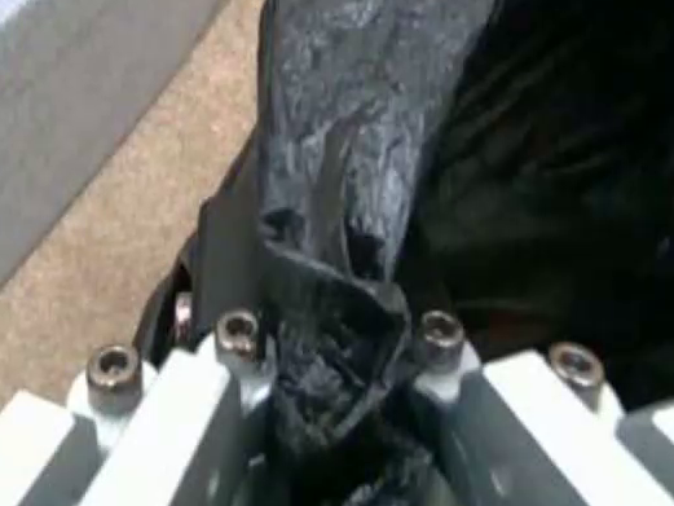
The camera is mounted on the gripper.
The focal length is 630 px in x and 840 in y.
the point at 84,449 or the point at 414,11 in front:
point at 84,449
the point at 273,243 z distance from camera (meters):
0.105
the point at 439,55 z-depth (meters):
0.114
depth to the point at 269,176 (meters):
0.108
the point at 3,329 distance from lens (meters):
0.432
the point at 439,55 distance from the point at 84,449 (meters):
0.077
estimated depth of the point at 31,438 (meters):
0.078
